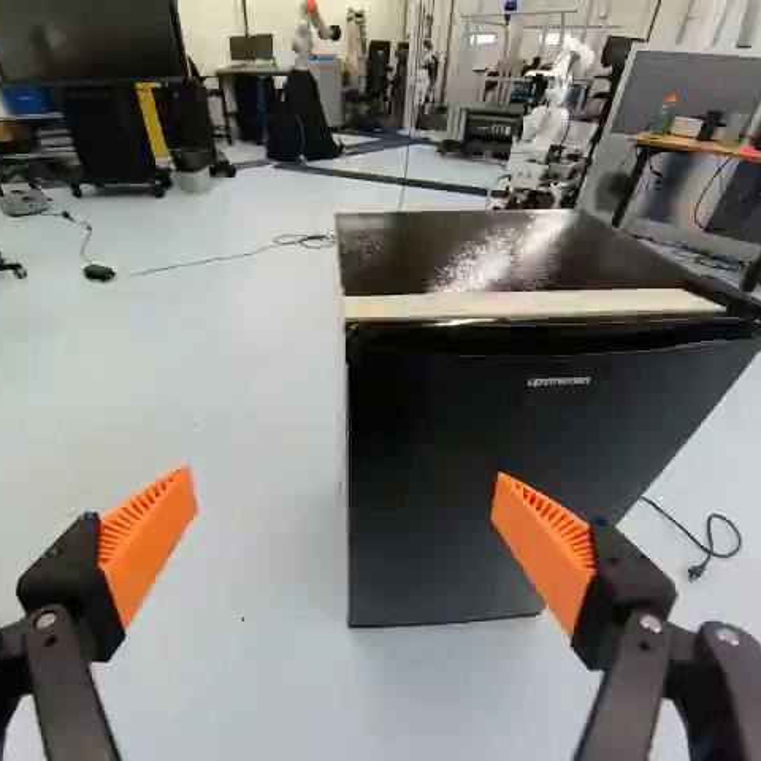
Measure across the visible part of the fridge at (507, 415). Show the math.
Real size ≈ 45.9 cm
Edges: (346, 420), (712, 409)
Size in pixels = √((712 − 346)² + (420 − 409)²) = 366 px
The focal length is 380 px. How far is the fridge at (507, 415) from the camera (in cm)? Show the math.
Depth = focal length × real size ÷ size in pixels = 380 × 45.9 ÷ 366 = 47.7 cm
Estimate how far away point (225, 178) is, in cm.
455.2
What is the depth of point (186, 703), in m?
0.761
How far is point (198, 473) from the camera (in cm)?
121.0
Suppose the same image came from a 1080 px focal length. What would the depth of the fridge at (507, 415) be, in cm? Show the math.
Depth = focal length × real size ÷ size in pixels = 1080 × 45.9 ÷ 366 = 135.4 cm
